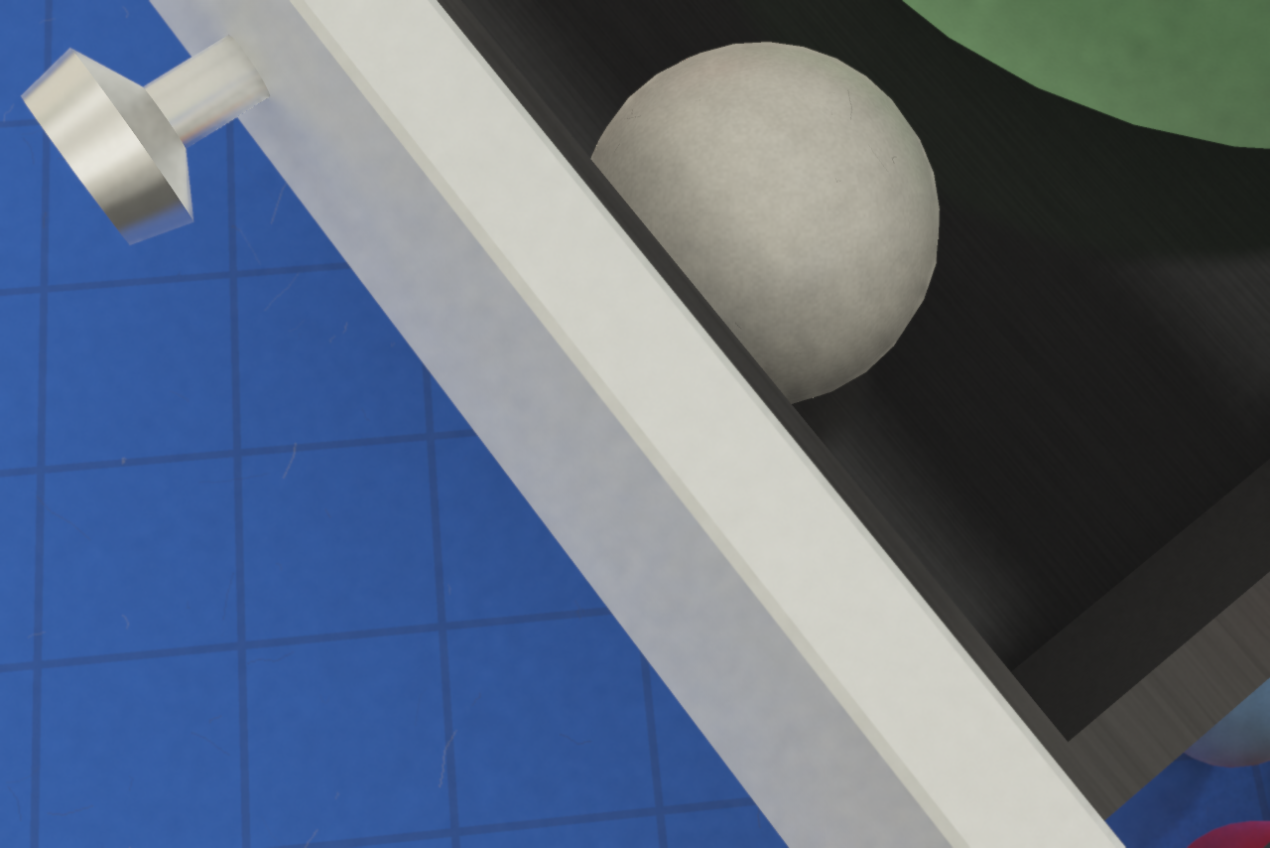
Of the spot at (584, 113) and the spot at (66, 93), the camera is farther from the spot at (584, 113).
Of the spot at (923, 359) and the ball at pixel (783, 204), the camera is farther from the spot at (923, 359).
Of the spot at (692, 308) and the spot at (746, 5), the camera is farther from the spot at (746, 5).
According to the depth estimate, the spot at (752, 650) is 14.3 cm from the camera.
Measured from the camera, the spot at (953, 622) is 14.5 cm away.
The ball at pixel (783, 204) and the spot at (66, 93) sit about 9.6 cm from each other.
